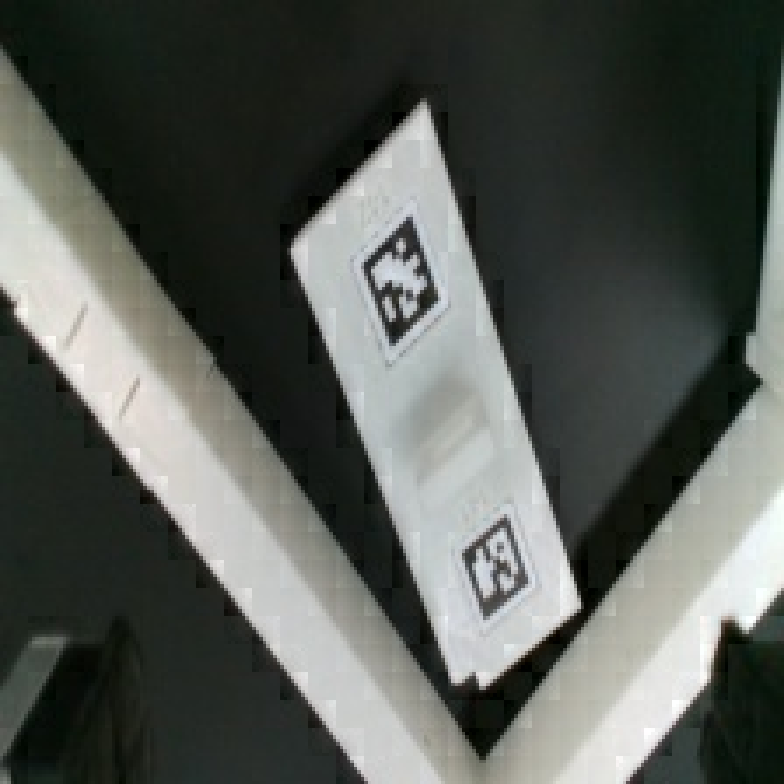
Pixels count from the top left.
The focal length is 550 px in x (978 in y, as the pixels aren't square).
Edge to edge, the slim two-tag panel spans 2.2 inches.
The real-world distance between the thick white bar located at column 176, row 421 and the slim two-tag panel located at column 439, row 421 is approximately 3.5 inches.
